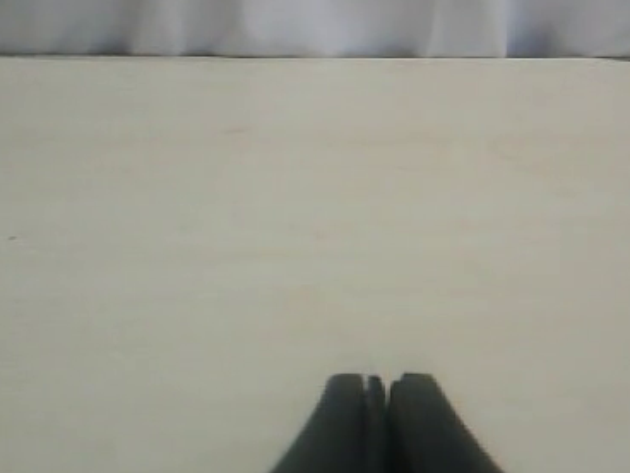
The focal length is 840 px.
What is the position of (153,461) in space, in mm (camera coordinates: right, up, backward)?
(-64, -90, -342)

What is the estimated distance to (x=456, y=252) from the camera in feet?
1.52

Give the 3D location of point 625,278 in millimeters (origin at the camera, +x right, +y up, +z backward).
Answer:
(168, -23, -445)

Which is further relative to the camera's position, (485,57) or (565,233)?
(485,57)

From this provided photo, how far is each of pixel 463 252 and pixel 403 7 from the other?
274 mm

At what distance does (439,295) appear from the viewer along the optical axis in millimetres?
431

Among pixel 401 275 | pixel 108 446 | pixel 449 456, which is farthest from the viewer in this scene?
pixel 401 275

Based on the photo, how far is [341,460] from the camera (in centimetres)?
8.9

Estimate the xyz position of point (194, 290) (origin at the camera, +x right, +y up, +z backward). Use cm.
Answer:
(-6.1, -2.7, -43.3)

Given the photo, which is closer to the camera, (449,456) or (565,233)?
(449,456)

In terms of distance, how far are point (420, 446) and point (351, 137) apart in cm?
48.8

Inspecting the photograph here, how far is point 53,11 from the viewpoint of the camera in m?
0.65

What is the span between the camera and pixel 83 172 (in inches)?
20.72

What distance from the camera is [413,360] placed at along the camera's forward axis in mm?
390

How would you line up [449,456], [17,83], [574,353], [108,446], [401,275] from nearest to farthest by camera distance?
[449,456], [108,446], [574,353], [401,275], [17,83]

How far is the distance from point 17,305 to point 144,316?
0.199 ft

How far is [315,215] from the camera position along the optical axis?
1.611 feet

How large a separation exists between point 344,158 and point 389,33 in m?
0.17

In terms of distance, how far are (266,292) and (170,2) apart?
0.30 meters

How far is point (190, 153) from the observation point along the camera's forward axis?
54.9 centimetres

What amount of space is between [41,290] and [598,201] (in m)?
0.32

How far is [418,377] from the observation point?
379 mm

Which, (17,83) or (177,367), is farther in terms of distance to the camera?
(17,83)
